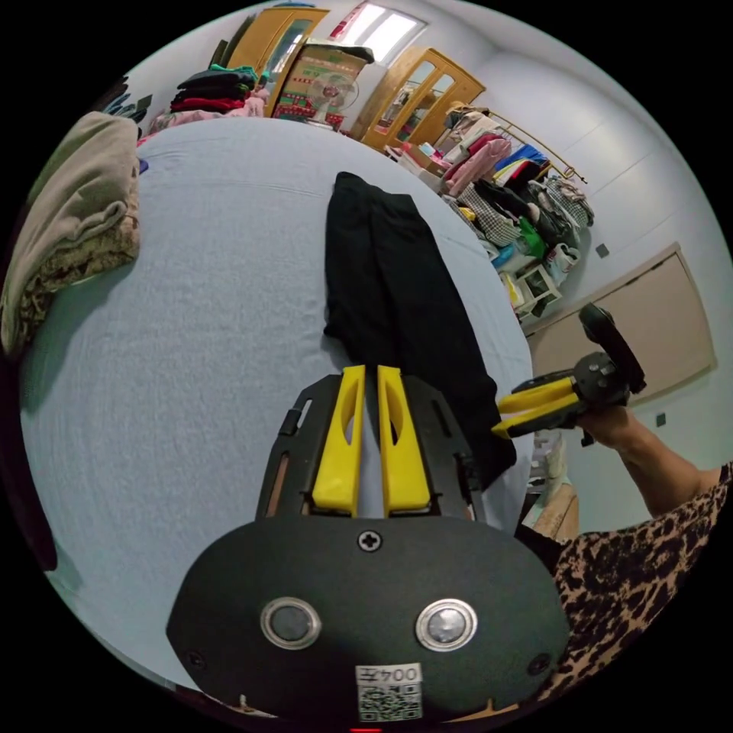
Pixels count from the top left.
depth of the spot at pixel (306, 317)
21.2 cm
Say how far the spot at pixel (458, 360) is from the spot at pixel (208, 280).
31.4 cm
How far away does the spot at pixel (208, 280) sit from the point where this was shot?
17.0 cm
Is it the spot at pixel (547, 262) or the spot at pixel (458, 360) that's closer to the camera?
The spot at pixel (458, 360)
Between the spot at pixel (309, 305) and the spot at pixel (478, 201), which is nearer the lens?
The spot at pixel (309, 305)
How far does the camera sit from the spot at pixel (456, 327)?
29.7 cm
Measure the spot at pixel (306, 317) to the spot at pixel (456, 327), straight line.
21.1 cm
